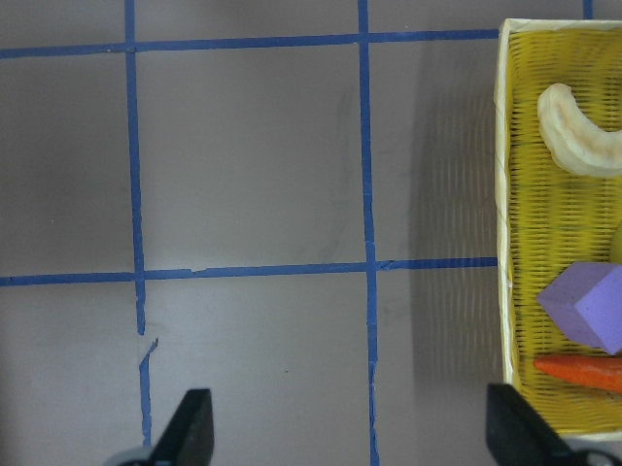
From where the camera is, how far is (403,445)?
0.486 m

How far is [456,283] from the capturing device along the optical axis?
47.8 cm

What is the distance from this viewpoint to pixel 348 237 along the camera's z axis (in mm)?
475

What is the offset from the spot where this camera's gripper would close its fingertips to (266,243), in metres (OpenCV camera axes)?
(-0.060, -0.049, 0.315)

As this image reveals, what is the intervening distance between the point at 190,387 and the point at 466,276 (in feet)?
1.045

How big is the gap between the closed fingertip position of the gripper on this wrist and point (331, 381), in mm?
337

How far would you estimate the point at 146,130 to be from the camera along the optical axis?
47.0cm

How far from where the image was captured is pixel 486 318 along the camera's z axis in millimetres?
480

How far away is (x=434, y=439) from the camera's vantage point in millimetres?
485

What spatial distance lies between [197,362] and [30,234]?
8.79 inches

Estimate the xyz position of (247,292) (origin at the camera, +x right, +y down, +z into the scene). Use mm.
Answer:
(-69, 61, 478)

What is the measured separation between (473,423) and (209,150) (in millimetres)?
405

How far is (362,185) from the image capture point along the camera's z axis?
0.473m

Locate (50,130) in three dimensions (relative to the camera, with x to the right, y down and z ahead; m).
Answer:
(-0.274, -0.109, 0.470)

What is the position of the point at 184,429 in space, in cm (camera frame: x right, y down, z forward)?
(-3.4, 5.2, 11.9)

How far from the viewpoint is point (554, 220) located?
18.44 inches

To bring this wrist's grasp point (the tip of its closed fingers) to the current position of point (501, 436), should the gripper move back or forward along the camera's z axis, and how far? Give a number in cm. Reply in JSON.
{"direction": "back", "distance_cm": 2.6}

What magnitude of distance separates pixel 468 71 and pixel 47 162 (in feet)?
1.480

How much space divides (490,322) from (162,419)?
366mm

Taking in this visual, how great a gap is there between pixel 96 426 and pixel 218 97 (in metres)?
0.376

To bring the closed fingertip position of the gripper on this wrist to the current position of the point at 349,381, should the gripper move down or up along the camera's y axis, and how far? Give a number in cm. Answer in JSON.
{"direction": "down", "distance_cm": 9.9}

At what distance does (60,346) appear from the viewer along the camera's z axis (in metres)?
0.482
